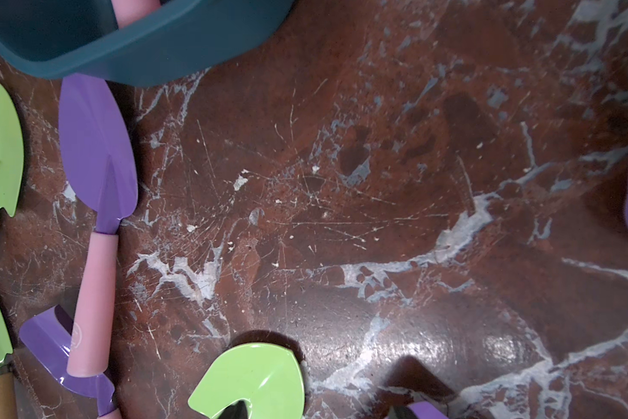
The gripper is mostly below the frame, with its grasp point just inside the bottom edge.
In the pointing direction, the distance still to close between the jaws and the purple shovel located at 94,142 is 15.3cm.
In the gripper's frame, the purple shovel located at 94,142 sits relative to its pointing line, up or down, at 6.1cm up.
From the hand's current position, the purple shovel located at 94,142 is to the left.
